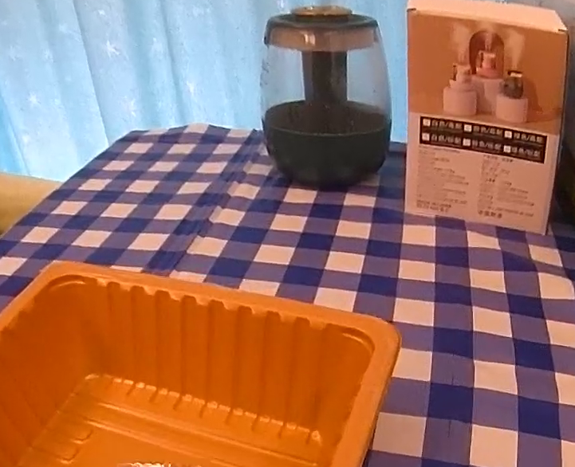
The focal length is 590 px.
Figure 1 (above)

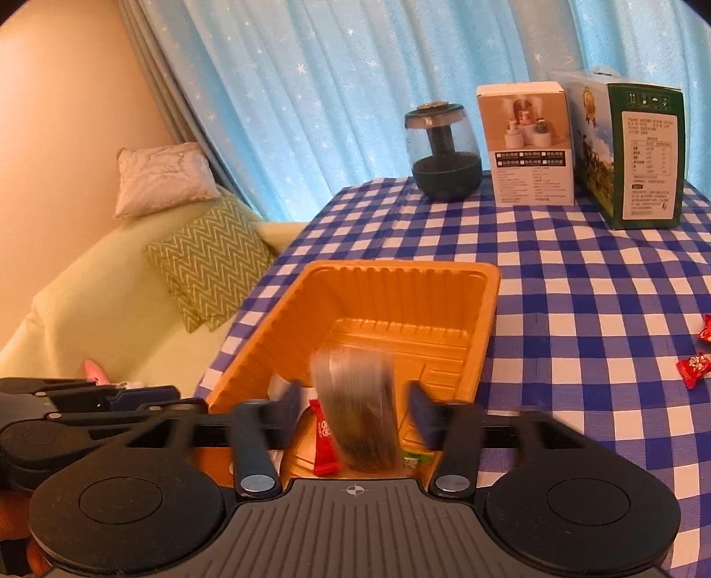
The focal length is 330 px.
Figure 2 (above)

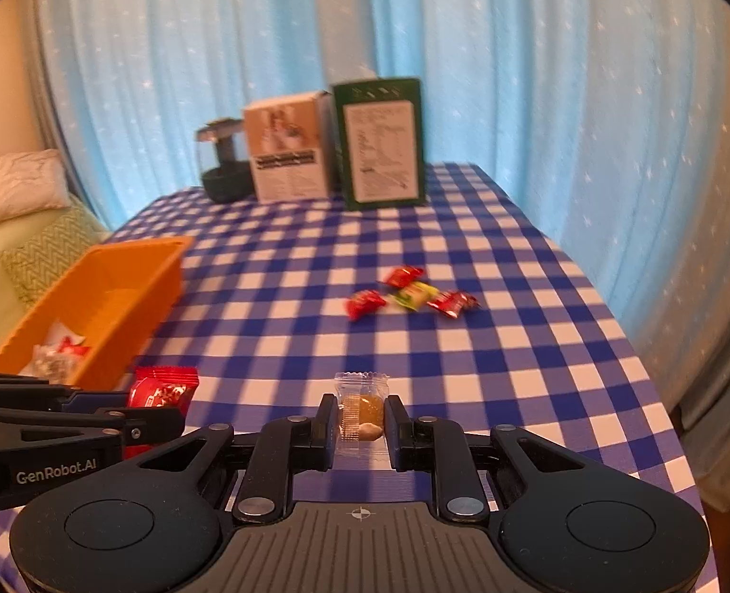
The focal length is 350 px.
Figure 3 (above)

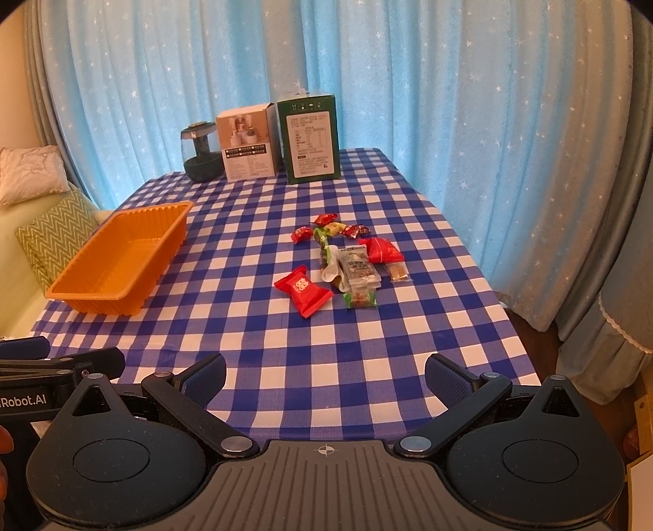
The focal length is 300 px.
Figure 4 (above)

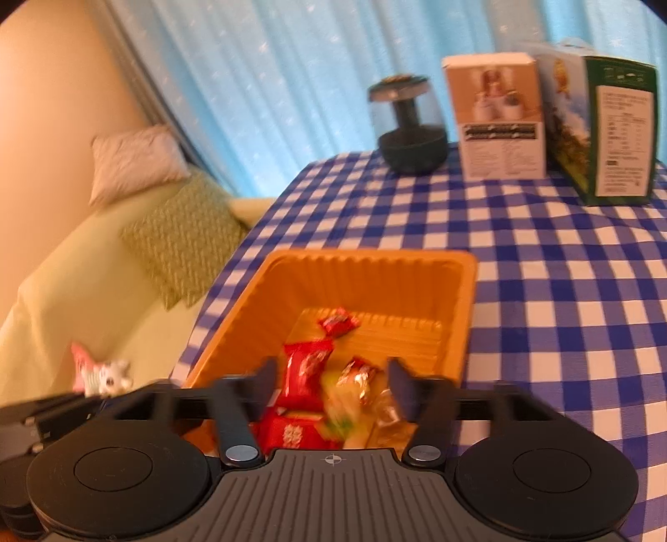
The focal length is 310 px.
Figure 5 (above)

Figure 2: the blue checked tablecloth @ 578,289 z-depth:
29.8 cm.
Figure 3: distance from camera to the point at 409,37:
65.4 cm.
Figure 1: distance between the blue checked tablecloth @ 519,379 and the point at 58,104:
106.0 cm.
